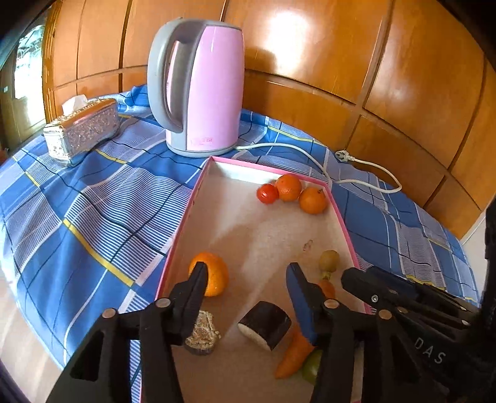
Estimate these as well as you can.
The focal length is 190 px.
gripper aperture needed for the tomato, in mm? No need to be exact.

roughly 29 mm

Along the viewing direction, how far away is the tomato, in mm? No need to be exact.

roughly 246 mm

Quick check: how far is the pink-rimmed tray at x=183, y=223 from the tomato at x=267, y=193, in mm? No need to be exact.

roughly 119 mm

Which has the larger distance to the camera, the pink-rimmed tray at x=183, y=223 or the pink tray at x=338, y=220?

the pink tray

